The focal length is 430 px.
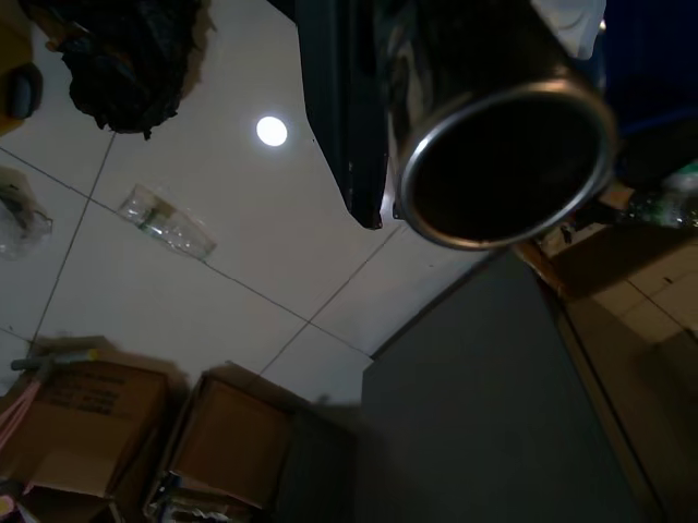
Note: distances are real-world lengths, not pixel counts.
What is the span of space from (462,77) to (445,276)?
3.043ft

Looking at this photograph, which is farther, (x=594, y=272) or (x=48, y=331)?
(x=48, y=331)

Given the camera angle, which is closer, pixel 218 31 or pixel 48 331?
pixel 218 31

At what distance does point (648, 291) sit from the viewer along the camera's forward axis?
950 millimetres

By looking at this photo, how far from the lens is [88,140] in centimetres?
84.9

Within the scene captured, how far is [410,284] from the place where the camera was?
99.8 cm

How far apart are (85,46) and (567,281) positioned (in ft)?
3.057

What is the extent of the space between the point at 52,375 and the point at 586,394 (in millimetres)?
1257

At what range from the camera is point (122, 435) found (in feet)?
3.514

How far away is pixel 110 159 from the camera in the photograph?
2.849 feet

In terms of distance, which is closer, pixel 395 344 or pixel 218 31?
pixel 218 31

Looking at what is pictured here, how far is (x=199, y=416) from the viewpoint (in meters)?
1.093

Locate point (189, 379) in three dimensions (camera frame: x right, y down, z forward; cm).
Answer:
(-46.3, 31.8, 124.9)

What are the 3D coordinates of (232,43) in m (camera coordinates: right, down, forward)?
(-0.199, -0.398, 0.737)

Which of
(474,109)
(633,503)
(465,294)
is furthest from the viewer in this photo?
(465,294)

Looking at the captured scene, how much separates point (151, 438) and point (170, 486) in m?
0.151

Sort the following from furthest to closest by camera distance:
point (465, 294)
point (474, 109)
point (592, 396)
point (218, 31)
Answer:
point (465, 294), point (218, 31), point (592, 396), point (474, 109)

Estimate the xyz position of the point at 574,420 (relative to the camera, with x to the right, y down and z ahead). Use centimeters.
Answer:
(30.6, 20.1, 57.1)

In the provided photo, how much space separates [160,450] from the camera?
46.90 inches

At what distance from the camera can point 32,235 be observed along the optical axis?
0.965 m

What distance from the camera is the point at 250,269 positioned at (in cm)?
100.4

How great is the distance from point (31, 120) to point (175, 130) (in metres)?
0.294

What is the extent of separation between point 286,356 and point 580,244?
2.515 ft
